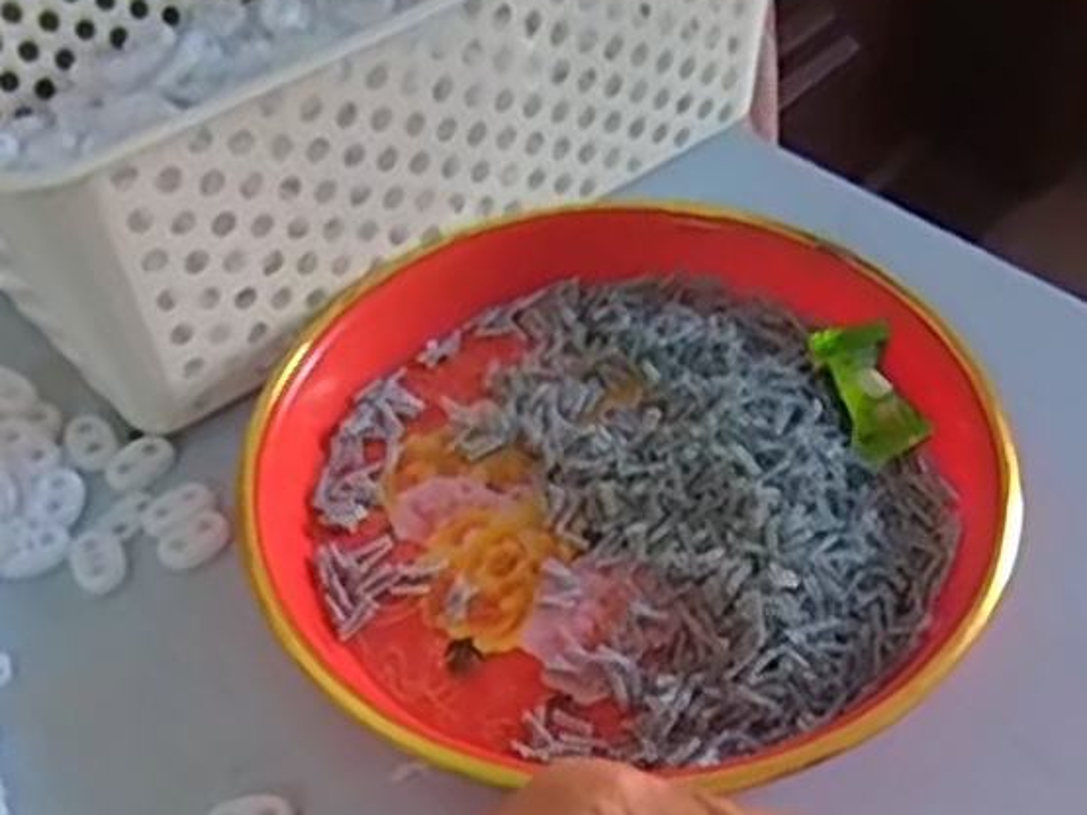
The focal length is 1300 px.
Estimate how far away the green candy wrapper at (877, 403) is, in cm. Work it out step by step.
Endpoints: (834, 327), (894, 460)
True span ≈ 4.6 cm
Span in pixels = √((894 - 834)² + (460 - 327)²) = 146 px
Depth = focal length · true span / span in pixels = 1300 · 4.6 / 146 = 41.0 cm
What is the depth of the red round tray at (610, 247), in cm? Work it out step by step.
Endpoints: (238, 497), (1022, 497)
True span ≈ 23.4 cm
Span in pixels = 1022 - 238 = 784 px
Depth = focal length · true span / span in pixels = 1300 · 23.4 / 784 = 38.8 cm
